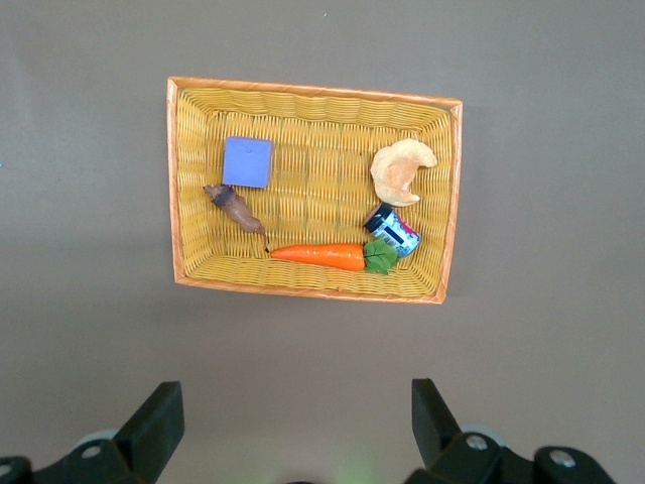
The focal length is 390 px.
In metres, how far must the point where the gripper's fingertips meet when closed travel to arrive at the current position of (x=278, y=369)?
0.503

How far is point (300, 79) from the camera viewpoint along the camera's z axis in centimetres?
57.2

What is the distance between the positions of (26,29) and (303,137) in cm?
43.2

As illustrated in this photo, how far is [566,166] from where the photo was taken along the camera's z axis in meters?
0.590

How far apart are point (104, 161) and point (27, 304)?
267 mm

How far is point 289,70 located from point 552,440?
2.444ft

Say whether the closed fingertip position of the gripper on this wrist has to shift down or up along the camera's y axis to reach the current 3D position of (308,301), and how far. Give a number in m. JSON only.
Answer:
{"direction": "down", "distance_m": 0.033}

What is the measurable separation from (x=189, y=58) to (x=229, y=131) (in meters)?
0.120

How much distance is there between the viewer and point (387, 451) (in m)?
0.664

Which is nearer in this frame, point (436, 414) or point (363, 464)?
point (436, 414)

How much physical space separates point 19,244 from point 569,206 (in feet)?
2.838

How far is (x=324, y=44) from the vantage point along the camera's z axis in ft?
1.853

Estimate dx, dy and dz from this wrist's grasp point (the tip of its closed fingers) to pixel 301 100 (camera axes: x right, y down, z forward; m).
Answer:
(-0.020, -0.253, 0.360)

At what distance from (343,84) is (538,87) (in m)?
0.290

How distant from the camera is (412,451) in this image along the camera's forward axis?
66.4 centimetres

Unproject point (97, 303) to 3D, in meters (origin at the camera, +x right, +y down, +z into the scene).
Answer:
(-0.367, 0.096, 0.625)

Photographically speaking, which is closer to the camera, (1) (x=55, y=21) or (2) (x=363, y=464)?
(1) (x=55, y=21)

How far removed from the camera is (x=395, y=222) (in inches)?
22.20

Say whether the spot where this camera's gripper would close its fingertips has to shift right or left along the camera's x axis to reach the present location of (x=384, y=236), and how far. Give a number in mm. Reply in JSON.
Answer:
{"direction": "right", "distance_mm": 97}

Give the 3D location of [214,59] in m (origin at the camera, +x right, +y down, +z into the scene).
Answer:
(-0.162, -0.269, 0.568)

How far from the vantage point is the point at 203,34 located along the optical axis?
0.563 metres

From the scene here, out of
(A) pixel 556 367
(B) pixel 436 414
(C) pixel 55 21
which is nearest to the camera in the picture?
(B) pixel 436 414

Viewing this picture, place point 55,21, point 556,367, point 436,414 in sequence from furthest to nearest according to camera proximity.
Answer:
point 556,367
point 55,21
point 436,414

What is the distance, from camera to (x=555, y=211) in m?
0.602

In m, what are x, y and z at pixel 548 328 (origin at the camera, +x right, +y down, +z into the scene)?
(0.365, 0.138, 0.632)

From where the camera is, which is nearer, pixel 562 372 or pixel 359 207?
pixel 359 207

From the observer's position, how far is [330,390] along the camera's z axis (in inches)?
25.44
